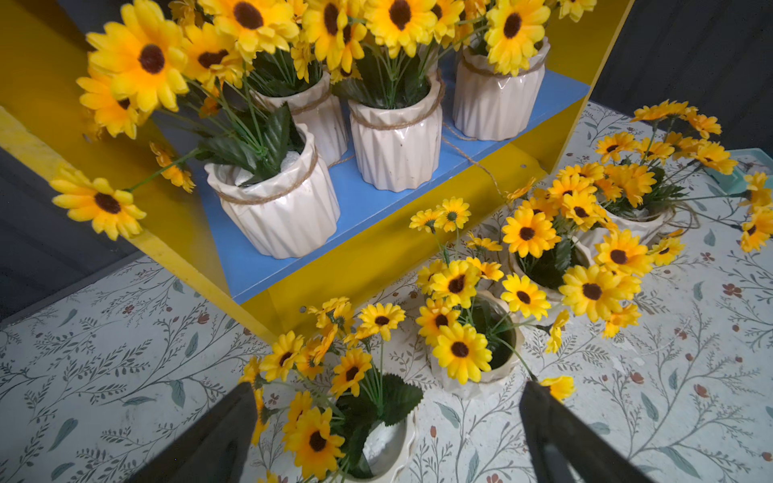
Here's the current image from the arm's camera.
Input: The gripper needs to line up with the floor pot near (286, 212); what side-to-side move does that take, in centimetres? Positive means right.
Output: -7.6
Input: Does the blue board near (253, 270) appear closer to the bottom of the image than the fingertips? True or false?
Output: False
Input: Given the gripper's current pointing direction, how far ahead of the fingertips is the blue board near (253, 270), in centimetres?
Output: 14.4
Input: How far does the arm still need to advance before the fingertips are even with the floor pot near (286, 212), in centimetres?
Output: 13.0
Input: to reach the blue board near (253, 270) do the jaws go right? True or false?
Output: False
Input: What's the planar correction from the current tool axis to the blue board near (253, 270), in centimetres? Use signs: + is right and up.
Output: [-11.9, -4.4]
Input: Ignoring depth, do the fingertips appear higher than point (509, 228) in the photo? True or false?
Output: False
